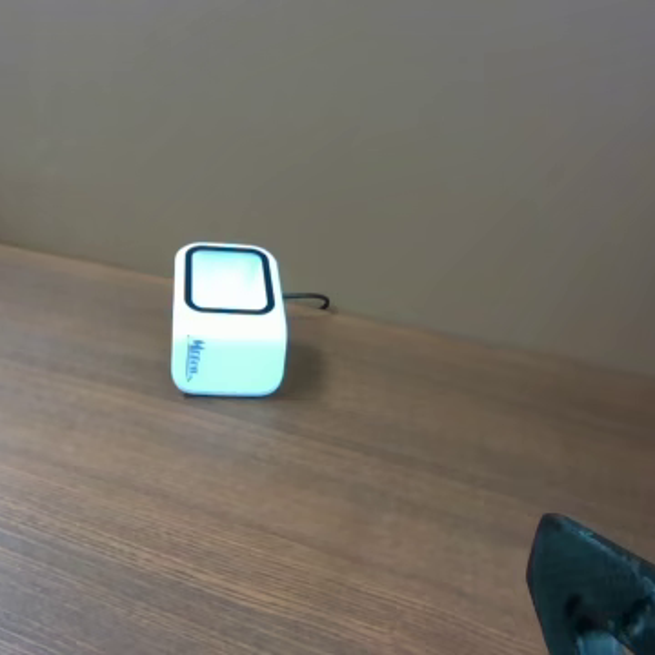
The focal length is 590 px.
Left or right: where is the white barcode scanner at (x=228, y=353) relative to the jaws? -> Left, that's it.
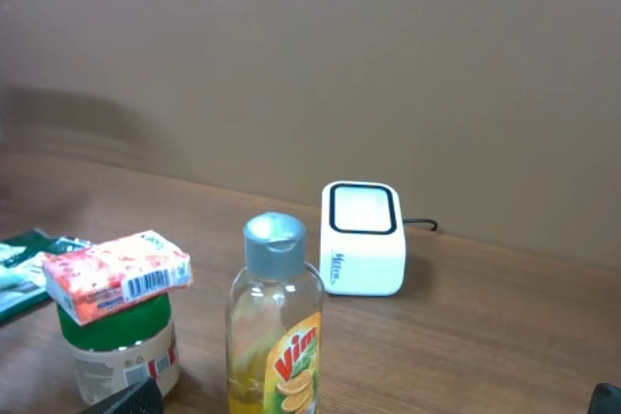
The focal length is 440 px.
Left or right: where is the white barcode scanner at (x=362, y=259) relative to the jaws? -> Left, that's it.
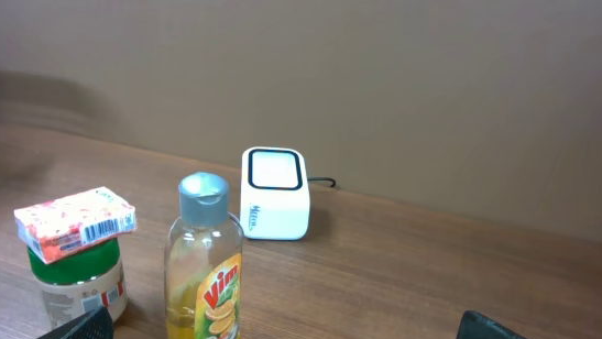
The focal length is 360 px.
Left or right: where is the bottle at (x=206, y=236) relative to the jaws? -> Left, that's it.
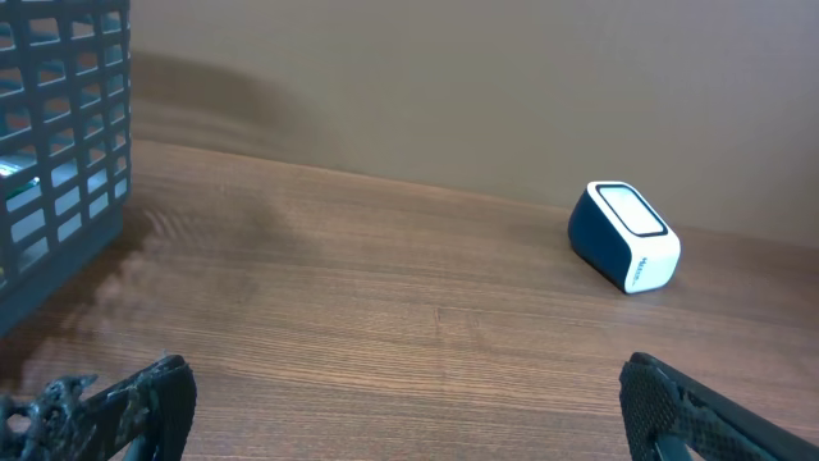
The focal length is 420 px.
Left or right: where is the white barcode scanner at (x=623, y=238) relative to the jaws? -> Right, that's it.
